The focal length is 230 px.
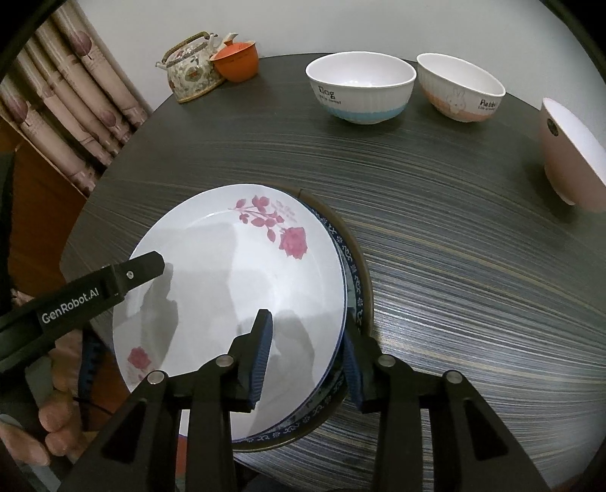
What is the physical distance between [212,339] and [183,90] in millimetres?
454

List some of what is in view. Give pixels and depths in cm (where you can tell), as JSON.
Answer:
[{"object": "orange lidded cup", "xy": [237, 63], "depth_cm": 28.6}, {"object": "flowered teapot", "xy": [189, 72], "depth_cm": 29.7}, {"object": "blue-patterned plate", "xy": [354, 273], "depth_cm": 12.8}, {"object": "Dog bowl", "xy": [360, 91], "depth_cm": 16.0}, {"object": "plain pink bowl", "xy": [568, 151]}, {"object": "dark striped table", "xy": [455, 265], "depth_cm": 14.8}]

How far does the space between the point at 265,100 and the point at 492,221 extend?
1.047 feet

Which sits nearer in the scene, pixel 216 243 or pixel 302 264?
pixel 302 264

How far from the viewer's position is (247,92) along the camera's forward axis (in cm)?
30.6

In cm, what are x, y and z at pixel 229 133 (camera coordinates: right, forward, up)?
(-9.3, 26.1, 15.7)

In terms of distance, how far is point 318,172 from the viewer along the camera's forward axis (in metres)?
0.203

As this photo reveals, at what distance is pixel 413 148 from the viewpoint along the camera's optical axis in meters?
0.196

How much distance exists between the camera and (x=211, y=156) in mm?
248

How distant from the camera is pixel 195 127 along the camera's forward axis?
293mm

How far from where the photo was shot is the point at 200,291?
161 millimetres

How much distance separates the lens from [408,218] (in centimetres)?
16.9

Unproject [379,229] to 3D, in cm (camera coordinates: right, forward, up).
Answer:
(5.9, 17.1, 2.0)

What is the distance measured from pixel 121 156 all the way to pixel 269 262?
0.448m

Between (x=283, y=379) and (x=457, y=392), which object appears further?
(x=283, y=379)

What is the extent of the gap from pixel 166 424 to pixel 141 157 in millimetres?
409

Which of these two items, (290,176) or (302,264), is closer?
(302,264)

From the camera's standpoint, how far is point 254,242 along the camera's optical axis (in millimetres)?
159
